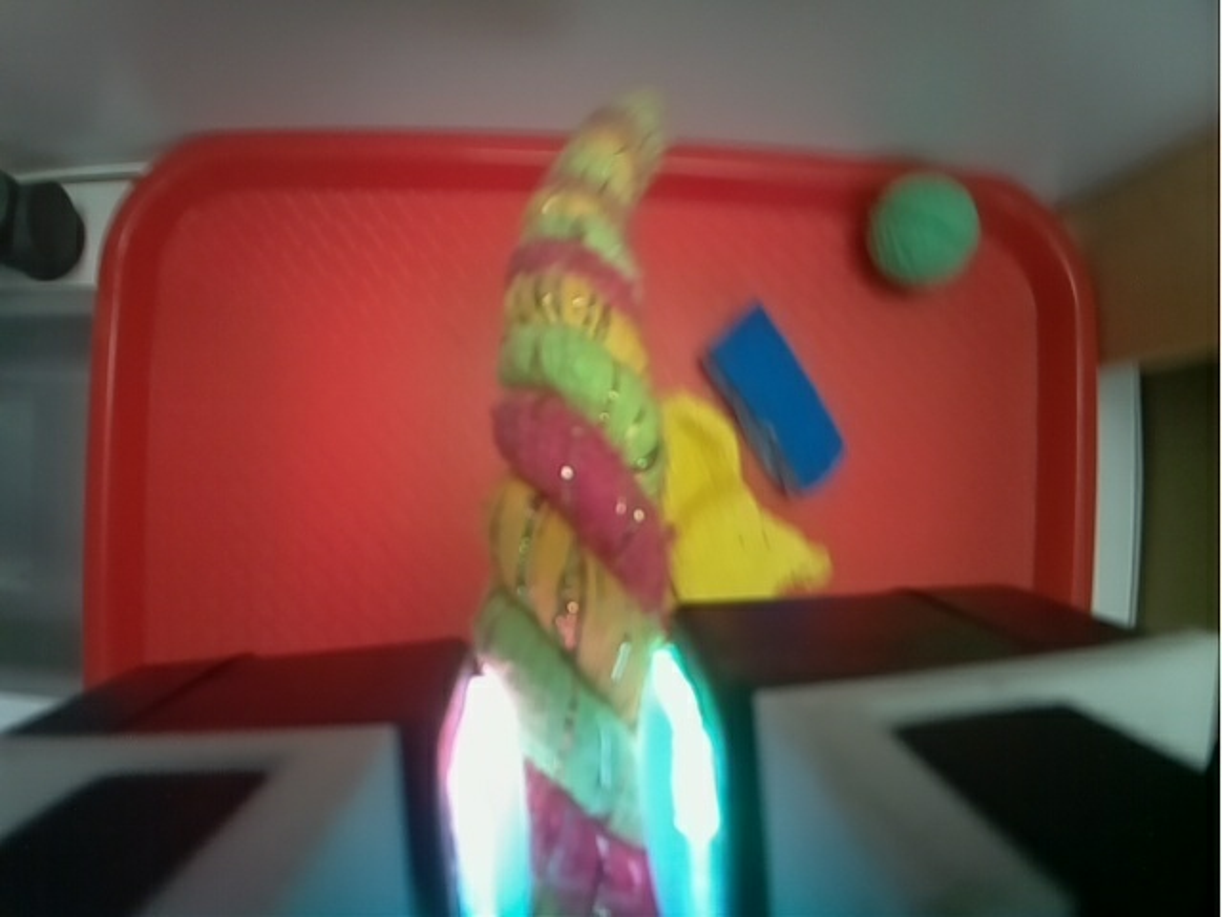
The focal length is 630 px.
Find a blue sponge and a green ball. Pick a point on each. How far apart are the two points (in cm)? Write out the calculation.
Blue sponge: at (753, 367), depth: about 22.9 cm
Green ball: at (923, 220), depth: about 21.4 cm
Offset across the image: about 7.6 cm
Depth offset = 22.9 - 21.4 = 1.5 cm
Straight-line distance = sqrt(offset across the image^2 + depth offset^2) = sqrt(7.6^2 + 1.5^2) = 7.7 cm
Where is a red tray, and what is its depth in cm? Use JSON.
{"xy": [294, 467], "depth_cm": 24.5}
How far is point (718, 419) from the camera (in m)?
0.221
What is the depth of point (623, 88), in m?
0.209
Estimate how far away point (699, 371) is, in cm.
24.7
